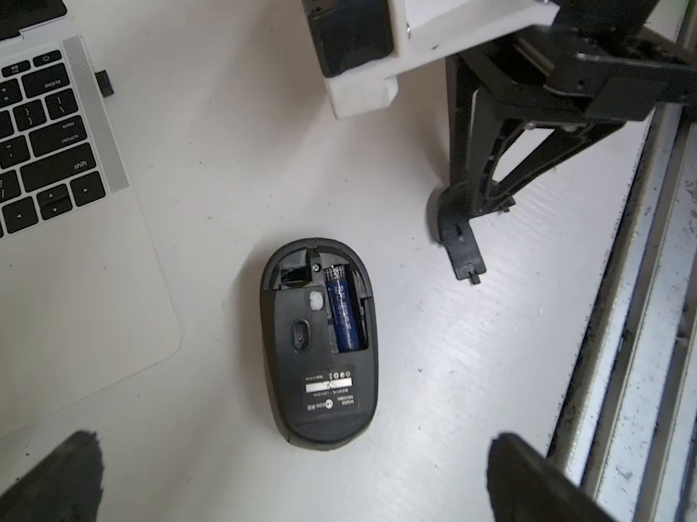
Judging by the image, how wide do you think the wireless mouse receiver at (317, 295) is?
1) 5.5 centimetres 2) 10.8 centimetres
1

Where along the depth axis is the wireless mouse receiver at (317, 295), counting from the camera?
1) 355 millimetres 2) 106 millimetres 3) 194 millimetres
3

